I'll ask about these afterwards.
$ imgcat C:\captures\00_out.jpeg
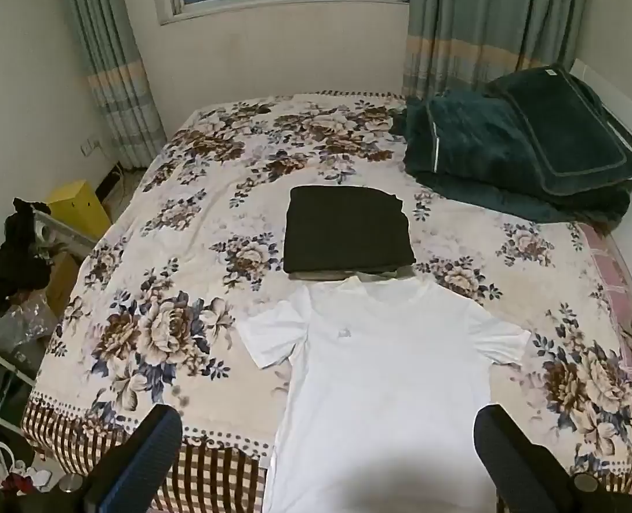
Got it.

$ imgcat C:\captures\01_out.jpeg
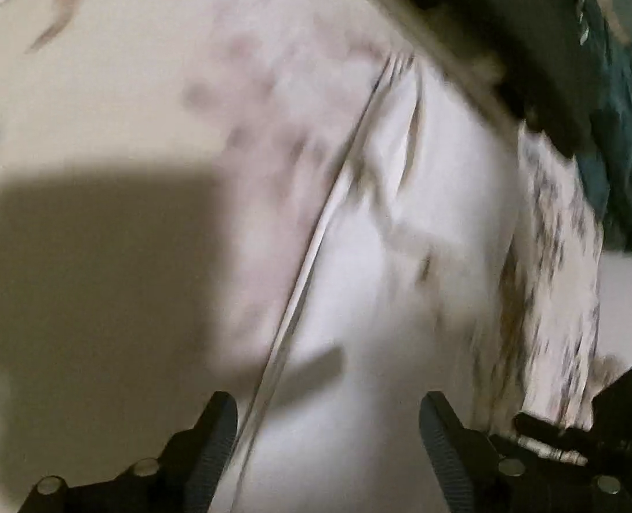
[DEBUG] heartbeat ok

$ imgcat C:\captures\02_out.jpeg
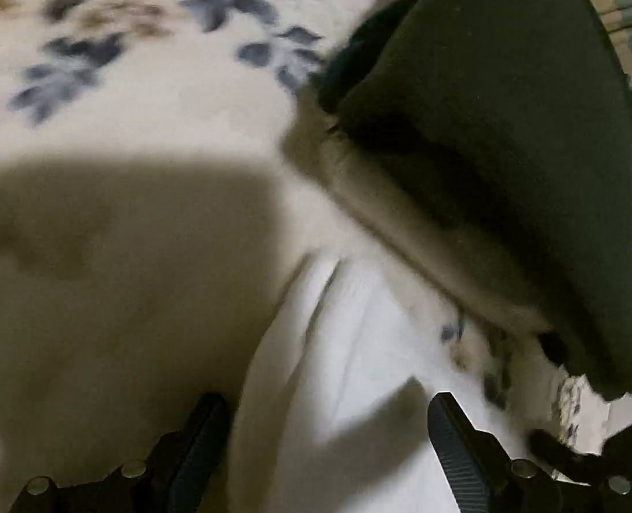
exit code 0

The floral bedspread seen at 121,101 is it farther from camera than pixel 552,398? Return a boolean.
False
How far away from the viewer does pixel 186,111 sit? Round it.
11 cm
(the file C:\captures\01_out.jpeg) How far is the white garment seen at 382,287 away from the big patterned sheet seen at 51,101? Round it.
19 cm
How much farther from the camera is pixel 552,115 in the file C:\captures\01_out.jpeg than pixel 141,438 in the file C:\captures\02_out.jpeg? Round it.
21 cm
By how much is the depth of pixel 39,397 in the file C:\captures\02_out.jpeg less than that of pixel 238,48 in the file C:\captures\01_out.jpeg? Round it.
9 cm
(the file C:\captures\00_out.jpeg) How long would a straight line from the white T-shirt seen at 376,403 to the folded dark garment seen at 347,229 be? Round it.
42 cm
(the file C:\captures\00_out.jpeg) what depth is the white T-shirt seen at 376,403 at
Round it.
70 cm
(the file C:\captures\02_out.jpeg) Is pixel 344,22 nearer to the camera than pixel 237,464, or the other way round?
Pixel 237,464
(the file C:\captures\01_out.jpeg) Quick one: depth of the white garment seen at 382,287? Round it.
20 cm
